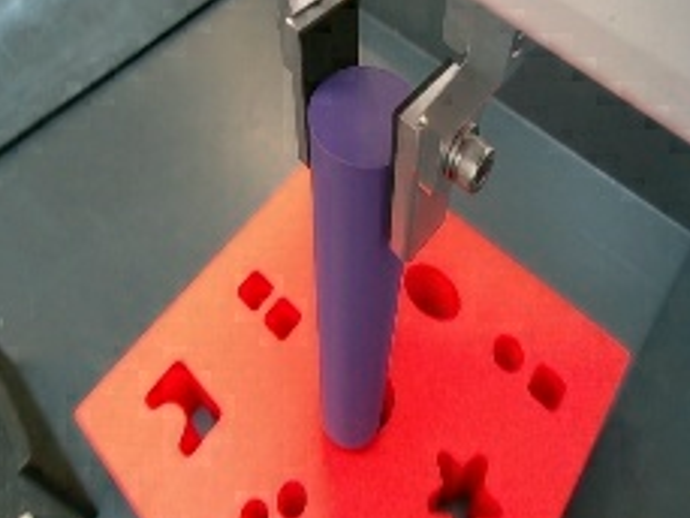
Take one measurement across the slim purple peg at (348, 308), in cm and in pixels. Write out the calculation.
True size ≈ 14.9 cm
Edge pixels: (342, 444), (360, 68)
Size in the image = √((360 − 342)² + (444 − 68)²) = 376 px
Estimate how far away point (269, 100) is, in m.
0.46
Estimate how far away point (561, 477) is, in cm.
24.3
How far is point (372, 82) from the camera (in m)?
0.14
